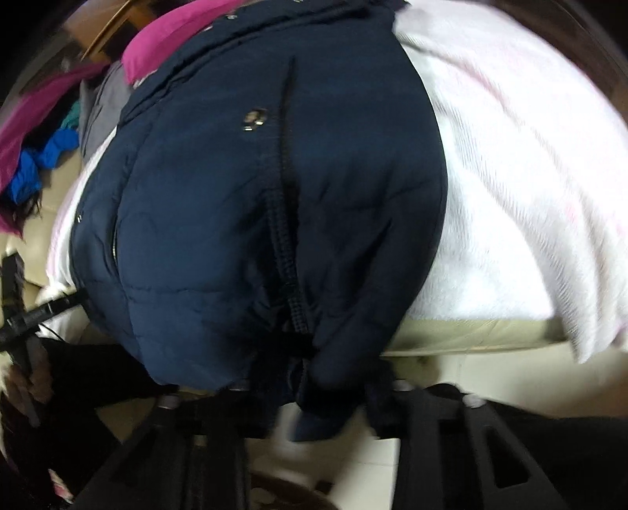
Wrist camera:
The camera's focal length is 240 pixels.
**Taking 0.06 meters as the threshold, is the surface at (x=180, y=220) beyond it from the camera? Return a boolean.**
True

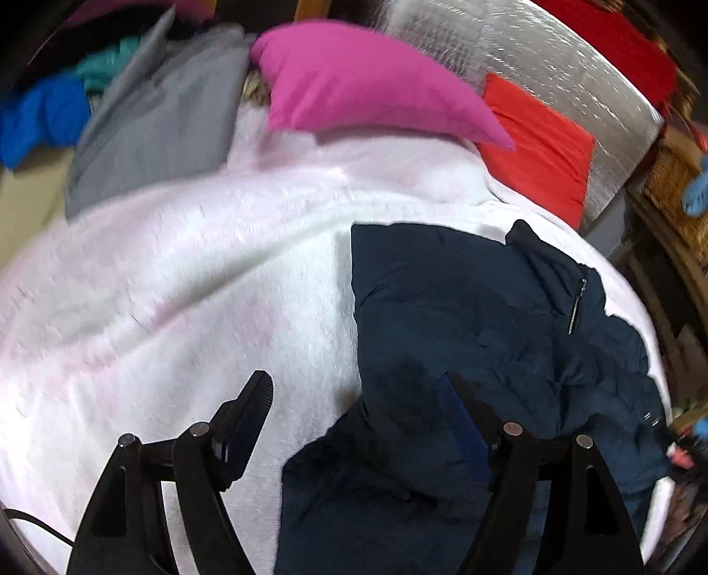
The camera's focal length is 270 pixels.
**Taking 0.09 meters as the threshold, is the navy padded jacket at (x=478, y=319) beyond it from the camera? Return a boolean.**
True

